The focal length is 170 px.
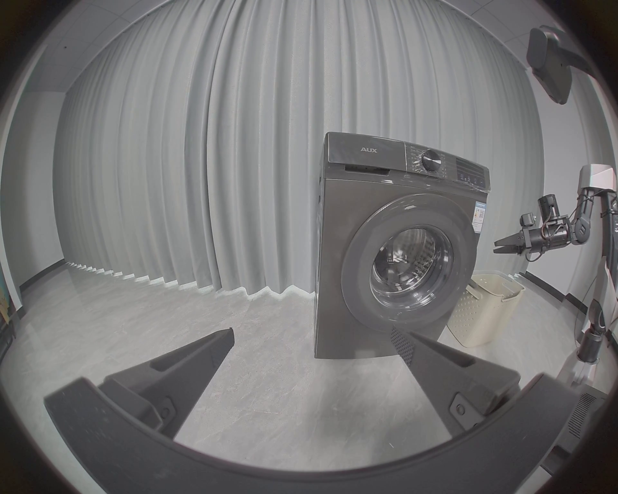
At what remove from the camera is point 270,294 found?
1119mm

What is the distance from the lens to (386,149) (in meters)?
0.38

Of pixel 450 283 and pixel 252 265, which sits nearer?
pixel 450 283

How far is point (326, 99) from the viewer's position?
757 millimetres

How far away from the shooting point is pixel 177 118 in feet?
2.37

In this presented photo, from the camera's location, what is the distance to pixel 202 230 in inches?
38.86

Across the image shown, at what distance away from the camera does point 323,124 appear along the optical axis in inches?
31.88

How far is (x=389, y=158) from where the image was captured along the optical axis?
1.245 feet

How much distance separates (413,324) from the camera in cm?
56.4

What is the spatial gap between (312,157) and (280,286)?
2.728ft

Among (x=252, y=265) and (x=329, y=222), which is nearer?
(x=329, y=222)

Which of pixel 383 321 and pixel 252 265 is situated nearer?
pixel 383 321

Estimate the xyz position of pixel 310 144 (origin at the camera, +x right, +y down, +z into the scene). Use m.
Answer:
(0.013, -0.556, 0.819)

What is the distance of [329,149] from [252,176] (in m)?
0.66

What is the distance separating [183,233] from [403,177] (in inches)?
50.06

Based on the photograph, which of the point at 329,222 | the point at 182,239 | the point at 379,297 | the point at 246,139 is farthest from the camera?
the point at 182,239

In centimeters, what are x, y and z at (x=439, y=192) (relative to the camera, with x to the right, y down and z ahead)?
(38.9, -16.1, 40.1)

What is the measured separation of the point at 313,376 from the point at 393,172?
2.546 ft

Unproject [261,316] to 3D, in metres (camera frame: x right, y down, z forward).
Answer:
(-0.270, 0.405, 0.911)

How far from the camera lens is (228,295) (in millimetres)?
1078

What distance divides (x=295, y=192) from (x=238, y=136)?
46.2 cm

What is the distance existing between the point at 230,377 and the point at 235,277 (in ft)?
2.24

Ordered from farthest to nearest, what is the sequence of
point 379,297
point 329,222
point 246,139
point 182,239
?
1. point 182,239
2. point 246,139
3. point 379,297
4. point 329,222
